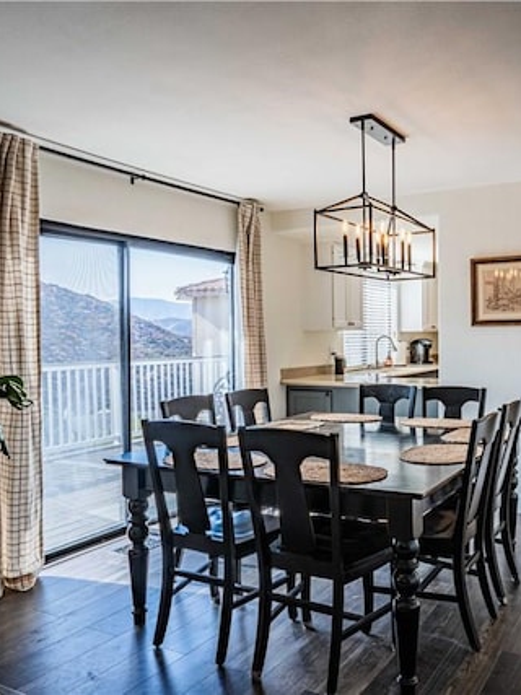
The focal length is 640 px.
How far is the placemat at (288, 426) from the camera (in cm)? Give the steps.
Edge pixels: (262, 425), (323, 425)
Physical span: about 35.2 cm
Span in pixels = 323 - 262 = 61 px
Distance from the camera = focal length * physical span / span in pixels = 640 * 35.2 / 61 = 369.3 cm
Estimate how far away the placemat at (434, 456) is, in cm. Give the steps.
Edge pixels: (400, 454), (467, 454)
Physical span: about 29.7 cm
Span in pixels = 467 - 400 = 67 px
Distance from the camera = focal length * physical span / span in pixels = 640 * 29.7 / 67 = 283.7 cm
